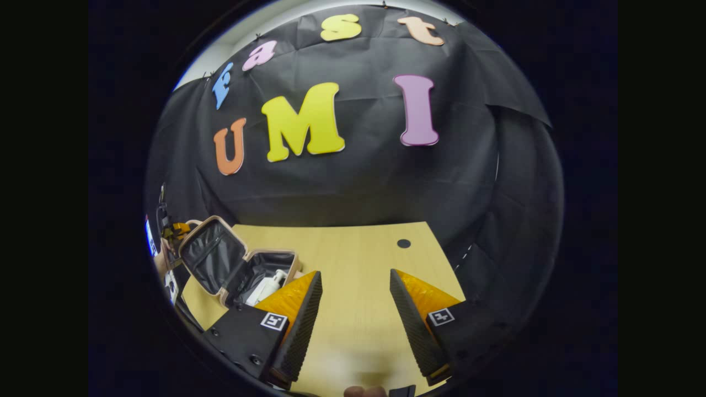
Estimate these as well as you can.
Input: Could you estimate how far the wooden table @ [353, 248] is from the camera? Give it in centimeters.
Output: 72.2 centimeters.
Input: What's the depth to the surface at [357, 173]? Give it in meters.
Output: 0.766 meters.
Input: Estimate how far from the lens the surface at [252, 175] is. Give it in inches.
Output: 32.2 inches.
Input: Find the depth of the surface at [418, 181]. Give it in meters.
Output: 0.757 meters.
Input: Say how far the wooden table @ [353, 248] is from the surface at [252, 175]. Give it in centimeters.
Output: 65.2 centimeters.
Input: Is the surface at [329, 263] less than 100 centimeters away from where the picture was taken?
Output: Yes.
